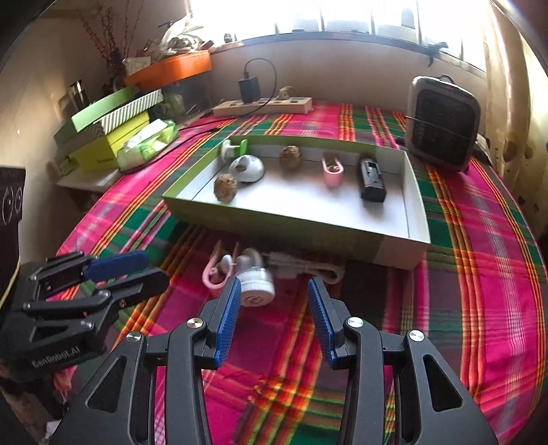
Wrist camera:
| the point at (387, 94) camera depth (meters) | 0.425 |
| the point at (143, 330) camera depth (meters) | 0.135 |
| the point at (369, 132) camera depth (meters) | 0.326 |
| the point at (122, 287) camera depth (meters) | 0.101 |
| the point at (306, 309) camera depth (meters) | 0.138 |
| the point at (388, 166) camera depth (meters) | 0.224 |
